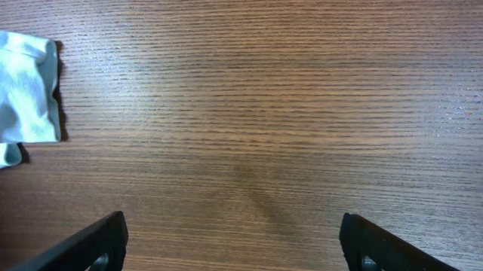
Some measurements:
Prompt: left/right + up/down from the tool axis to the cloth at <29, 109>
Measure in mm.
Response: 143 mm to the left, 18 mm up

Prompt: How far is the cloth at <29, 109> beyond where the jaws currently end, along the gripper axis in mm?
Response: About 84 mm

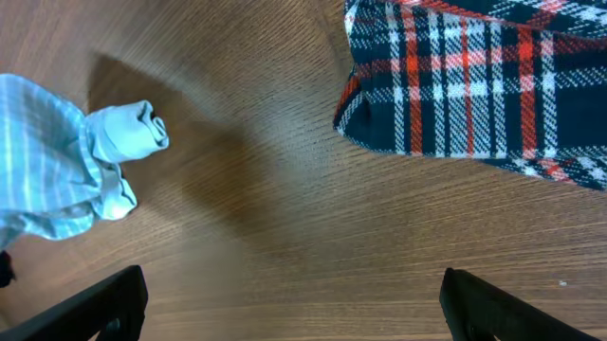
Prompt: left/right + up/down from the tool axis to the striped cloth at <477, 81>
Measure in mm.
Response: 67 mm to the right, 53 mm up

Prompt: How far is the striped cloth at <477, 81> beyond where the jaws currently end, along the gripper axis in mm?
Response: About 48 mm

